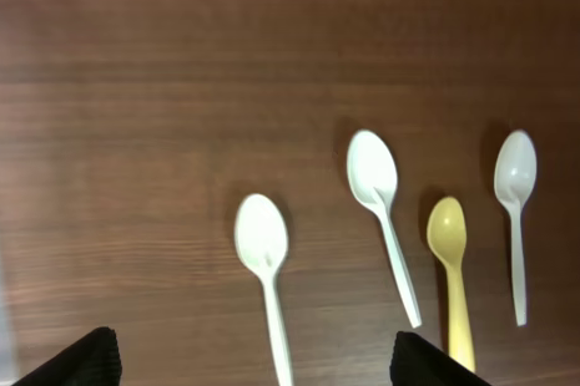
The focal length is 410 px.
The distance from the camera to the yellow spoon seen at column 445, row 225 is 32 cm.
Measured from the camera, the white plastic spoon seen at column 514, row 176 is 32 cm away.
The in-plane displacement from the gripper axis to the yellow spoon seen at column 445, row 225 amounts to 15 cm to the right and 8 cm down.
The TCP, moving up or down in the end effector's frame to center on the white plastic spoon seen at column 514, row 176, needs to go 4 cm down.
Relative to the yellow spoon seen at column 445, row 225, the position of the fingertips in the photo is lower.
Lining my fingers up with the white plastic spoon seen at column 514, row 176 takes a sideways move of 21 cm to the right.
